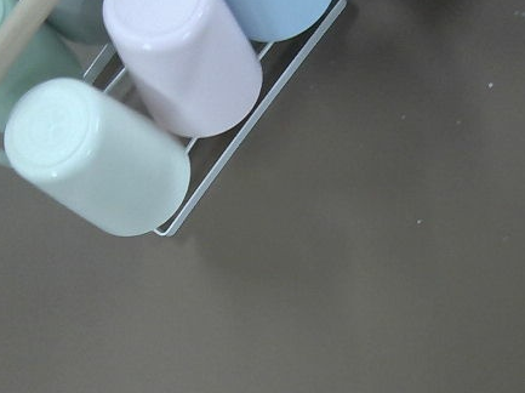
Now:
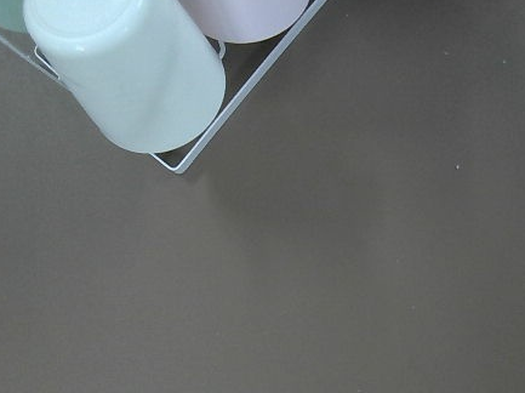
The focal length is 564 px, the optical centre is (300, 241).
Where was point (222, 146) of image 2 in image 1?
[206, 212]
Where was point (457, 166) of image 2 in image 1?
[418, 221]
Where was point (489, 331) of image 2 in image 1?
[454, 373]
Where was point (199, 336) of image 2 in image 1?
[193, 383]
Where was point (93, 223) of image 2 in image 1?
[99, 285]
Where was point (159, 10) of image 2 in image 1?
[115, 136]
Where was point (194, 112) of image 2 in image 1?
[162, 204]
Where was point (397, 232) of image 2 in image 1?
[365, 284]
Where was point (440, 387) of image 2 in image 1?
out of view
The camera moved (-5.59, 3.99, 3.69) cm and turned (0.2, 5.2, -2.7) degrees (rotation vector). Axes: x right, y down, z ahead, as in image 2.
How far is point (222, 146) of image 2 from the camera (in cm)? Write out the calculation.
Same point in image 1: (206, 212)
Lens distortion: small
With the camera's turn undone = (206, 212) rotated by (-0.2, -5.2, 2.7) degrees = (154, 208)
Disparity in x = 154 - 222 = -68 px
Pixels from centre = 154 - 300 = -146 px
Depth = (focal length * move right - pixels from centre * move ahead) / disparity = (564 * (-5.59) - (-146) * 3.69) / (-68) = (-3152.76 - (-538.74)) / (-68) = -2614.02 / (-68) = 38.4 cm
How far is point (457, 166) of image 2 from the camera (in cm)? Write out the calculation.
Same point in image 1: (418, 221)
Lens distortion: small
With the camera's turn undone = (418, 221) rotated by (-0.2, -5.2, 2.7) degrees = (366, 228)
Disparity in x = 366 - 457 = -91 px
Pixels from centre = 366 - 300 = 66 px
Depth = (focal length * move right - pixels from centre * move ahead) / disparity = (564 * (-5.59) - 66 * 3.69) / (-91) = (-3152.76 - 243.54) / (-91) = -3396.3 / (-91) = 37.3 cm
